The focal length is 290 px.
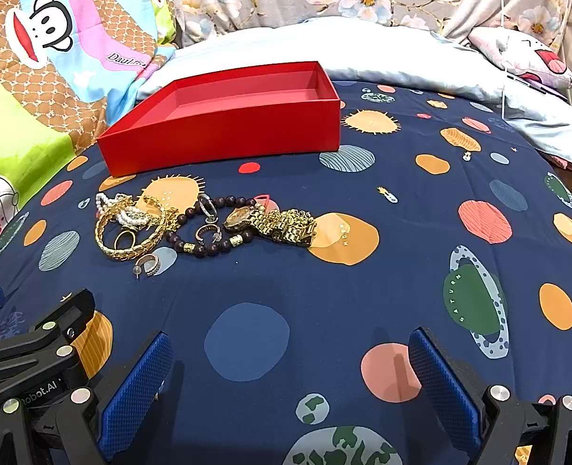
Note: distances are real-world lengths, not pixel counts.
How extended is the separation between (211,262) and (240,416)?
0.096m

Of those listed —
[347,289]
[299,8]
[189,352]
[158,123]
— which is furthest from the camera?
[299,8]

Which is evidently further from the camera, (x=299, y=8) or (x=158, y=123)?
(x=299, y=8)

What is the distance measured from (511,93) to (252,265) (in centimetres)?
60.1

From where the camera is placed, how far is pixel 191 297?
0.156m

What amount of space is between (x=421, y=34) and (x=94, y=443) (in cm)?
137.9

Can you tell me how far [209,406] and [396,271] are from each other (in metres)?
0.122

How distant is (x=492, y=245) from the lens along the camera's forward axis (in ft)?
0.538

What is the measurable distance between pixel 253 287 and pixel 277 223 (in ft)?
0.152

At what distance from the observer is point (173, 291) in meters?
0.160

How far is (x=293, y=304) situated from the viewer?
149 mm

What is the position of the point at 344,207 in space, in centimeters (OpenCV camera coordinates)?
(4.1, -1.8, 20.3)

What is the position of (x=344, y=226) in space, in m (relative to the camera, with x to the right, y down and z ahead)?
(0.038, -0.004, 0.189)

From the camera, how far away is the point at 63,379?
0.076 meters

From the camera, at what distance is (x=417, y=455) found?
0.084m

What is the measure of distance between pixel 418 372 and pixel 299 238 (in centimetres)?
10.5

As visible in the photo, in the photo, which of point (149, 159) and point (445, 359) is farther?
point (149, 159)

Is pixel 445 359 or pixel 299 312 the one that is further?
pixel 299 312

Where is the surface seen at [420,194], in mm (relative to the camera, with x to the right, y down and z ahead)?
(104, -31, 209)

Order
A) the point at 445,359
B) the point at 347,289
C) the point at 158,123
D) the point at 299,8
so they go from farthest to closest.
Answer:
the point at 299,8 > the point at 158,123 > the point at 347,289 > the point at 445,359

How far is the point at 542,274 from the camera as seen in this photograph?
141 millimetres

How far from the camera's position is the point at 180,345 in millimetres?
134

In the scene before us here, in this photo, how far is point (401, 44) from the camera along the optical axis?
804 mm
